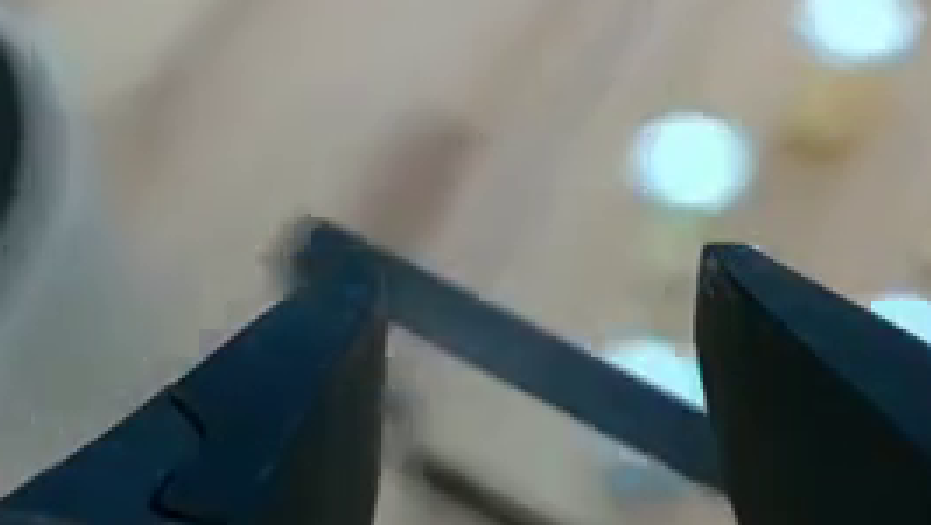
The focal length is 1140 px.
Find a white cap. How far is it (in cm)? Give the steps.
Location: (691, 162)
Opposite edges: (631, 162), (754, 162)
Apparent size = 754 - 631 = 123 px
Actual size ≈ 3.0 cm
Distance = focal length · actual size / apparent size = 1140 · 3.0 / 123 = 27.8 cm
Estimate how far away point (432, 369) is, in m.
0.374
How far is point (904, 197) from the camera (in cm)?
33.9
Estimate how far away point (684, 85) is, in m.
0.366
